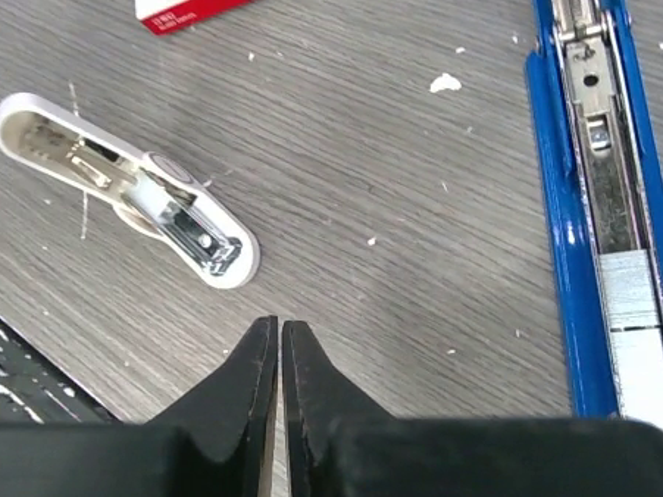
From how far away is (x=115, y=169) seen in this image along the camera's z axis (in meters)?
0.23

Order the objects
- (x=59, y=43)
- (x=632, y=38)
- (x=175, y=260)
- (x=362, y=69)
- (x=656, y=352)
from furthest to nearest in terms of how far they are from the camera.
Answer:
(x=59, y=43)
(x=175, y=260)
(x=362, y=69)
(x=632, y=38)
(x=656, y=352)

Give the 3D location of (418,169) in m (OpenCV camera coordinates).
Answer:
(0.032, -0.029, 0.216)

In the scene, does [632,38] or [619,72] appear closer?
[619,72]

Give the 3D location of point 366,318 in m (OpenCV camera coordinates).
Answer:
(0.013, 0.027, 0.220)

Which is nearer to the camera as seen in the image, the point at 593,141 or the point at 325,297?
the point at 593,141

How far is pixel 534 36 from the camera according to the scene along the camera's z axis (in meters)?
0.20

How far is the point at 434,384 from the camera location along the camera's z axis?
0.689 feet

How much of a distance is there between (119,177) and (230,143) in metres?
0.05

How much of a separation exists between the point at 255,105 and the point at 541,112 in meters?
0.11

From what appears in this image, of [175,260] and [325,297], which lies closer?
[325,297]

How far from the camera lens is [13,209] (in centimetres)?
28.9

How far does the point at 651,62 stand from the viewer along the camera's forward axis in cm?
19.2

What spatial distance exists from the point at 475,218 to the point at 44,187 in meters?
0.21

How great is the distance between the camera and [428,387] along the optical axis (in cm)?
21.1

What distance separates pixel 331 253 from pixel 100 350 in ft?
0.41

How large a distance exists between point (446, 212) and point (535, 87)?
5.0 cm

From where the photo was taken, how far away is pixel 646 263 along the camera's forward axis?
164 mm

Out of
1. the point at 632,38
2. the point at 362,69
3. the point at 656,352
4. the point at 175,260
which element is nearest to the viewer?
the point at 656,352

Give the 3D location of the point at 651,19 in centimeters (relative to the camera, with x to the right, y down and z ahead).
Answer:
(10.2, -7.3, 19.3)

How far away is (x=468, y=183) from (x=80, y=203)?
182mm

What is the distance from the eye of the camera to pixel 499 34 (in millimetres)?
209

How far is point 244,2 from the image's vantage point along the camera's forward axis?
0.24m
